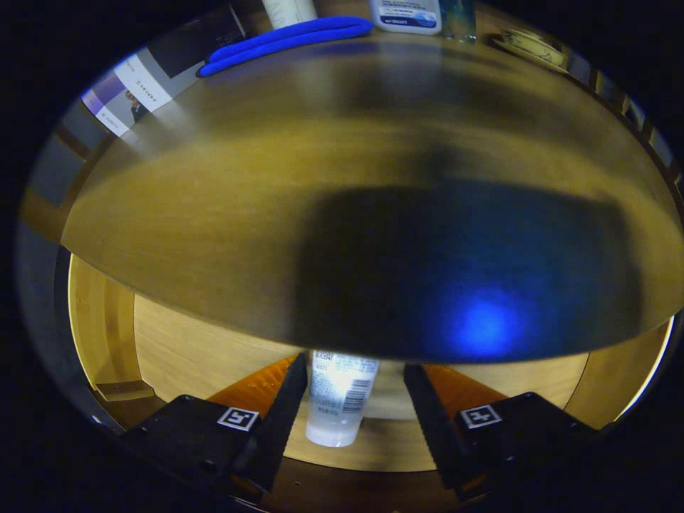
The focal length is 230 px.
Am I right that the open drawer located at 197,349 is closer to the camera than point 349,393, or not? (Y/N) N
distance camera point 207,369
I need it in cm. around 16.9 centimetres
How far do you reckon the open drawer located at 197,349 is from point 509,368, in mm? around 277 millimetres
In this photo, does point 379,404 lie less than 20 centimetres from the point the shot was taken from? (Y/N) Y
